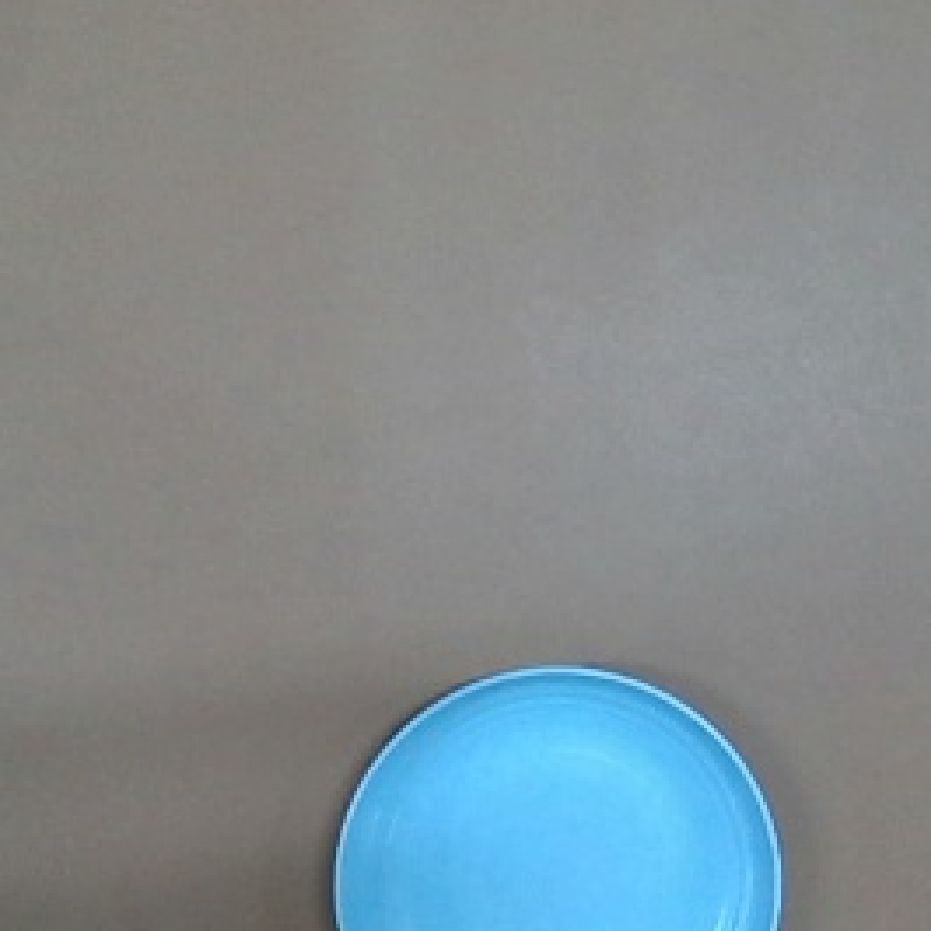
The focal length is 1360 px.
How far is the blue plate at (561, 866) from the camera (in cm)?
60.1
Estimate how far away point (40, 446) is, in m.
0.600
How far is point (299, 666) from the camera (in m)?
0.610
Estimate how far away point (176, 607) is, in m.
0.607
